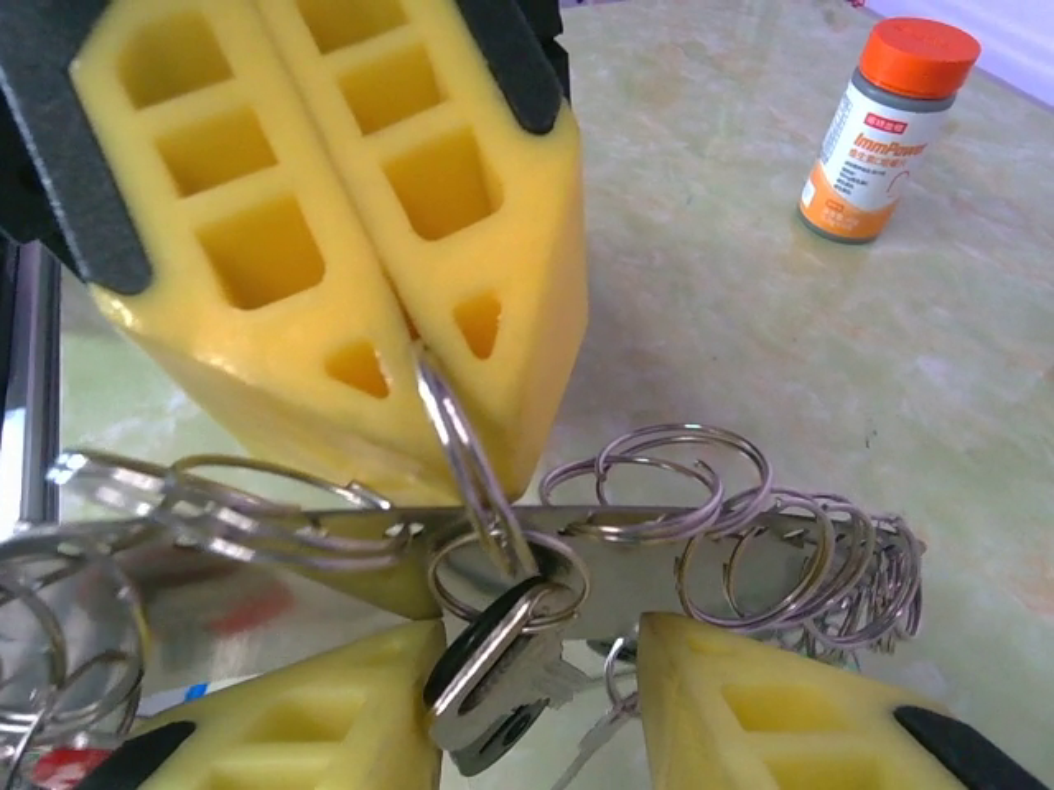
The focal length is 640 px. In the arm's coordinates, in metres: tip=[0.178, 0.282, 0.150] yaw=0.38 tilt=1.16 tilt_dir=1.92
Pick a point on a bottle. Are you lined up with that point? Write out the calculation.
Bottle: pixel (916, 61)
Going straight down, the gripper lands at: (543, 647)
Error right in the image ~ 0.188 m
Error up in the image ~ 0.287 m
Image right, in the arm's axes = (cos(yaw), sin(yaw)) = (cos(0.38), sin(0.38)) = (0.929, 0.371)
Image up, in the arm's axes = (-sin(yaw), cos(yaw)) = (-0.371, 0.929)
Move = error right * image right + error up * image up = 0.188 * (0.929, 0.371) + 0.287 * (-0.371, 0.929) = (0.068, 0.336) m
New position = tip + move = (0.178, 0.282) + (0.068, 0.336) = (0.246, 0.618) m
Length of the move = sqrt(0.068**2 + 0.336**2) = 0.343 m
Lined up (within 0.02 m)? 0.343 >= 0.02, so no
